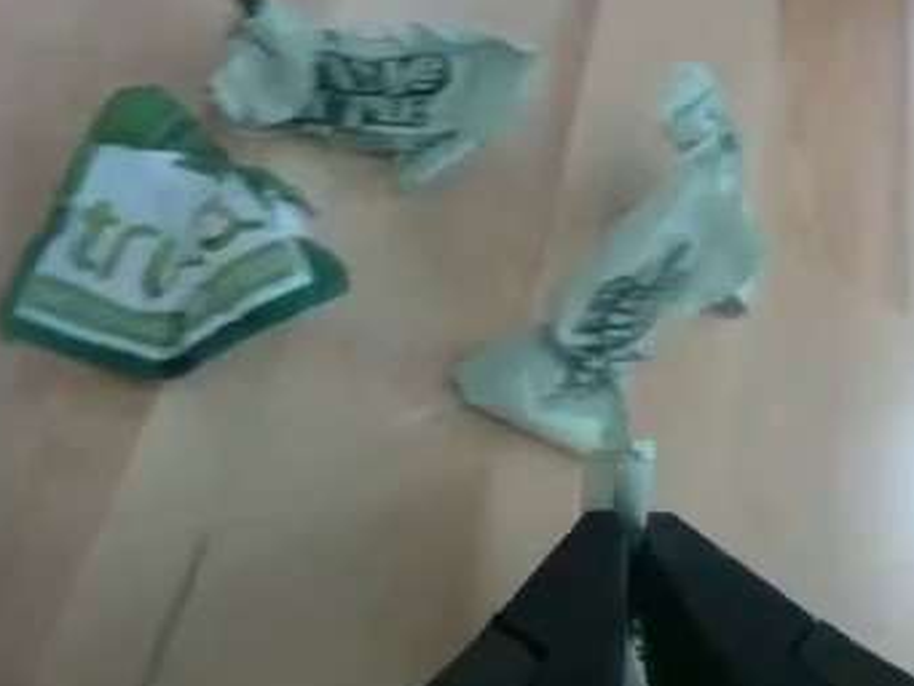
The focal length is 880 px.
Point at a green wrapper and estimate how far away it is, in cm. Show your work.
Location: (175, 263)
Edge pixels: (134, 374), (238, 166)
Apparent size = sqrt((238 - 134)**2 + (374 - 166)**2) = 233 px
Physical size ~ 2.9 cm
Distance from the camera = focal length * physical size / apparent size = 880 * 2.9 / 233 = 11.0 cm
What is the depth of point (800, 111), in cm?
19.7
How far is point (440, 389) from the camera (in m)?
0.13
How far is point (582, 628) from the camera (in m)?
0.07
